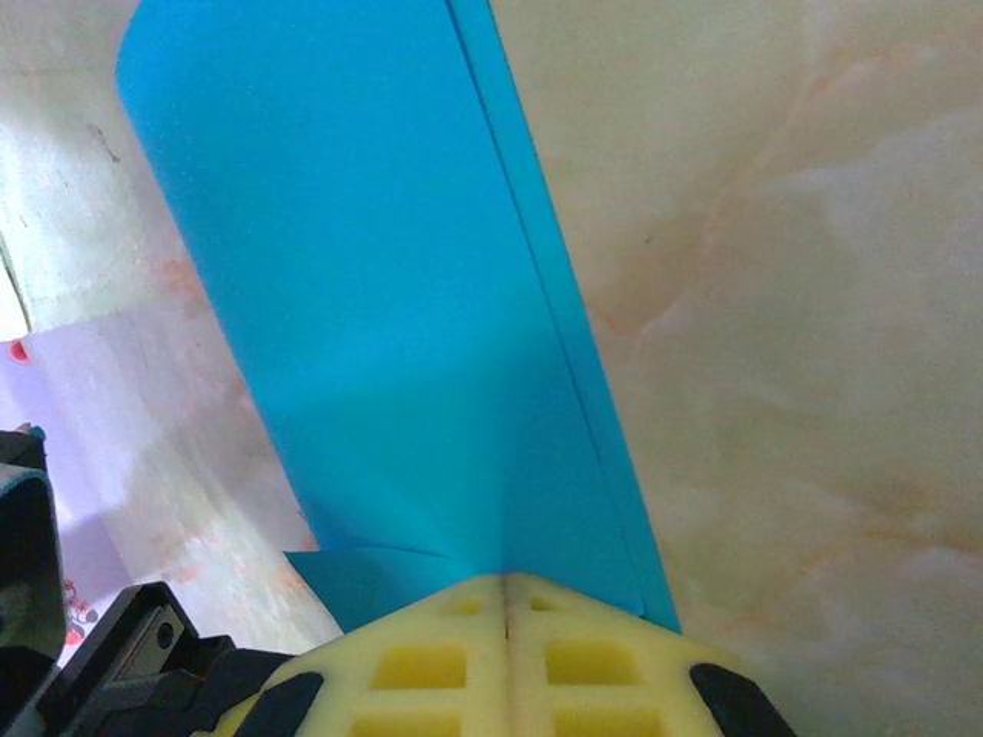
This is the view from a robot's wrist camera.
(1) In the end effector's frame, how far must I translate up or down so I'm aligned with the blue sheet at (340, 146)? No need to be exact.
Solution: Move the gripper 7 centimeters up.
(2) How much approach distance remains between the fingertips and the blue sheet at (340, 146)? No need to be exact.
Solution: Close to 2 centimeters.
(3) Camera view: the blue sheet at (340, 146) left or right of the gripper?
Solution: left
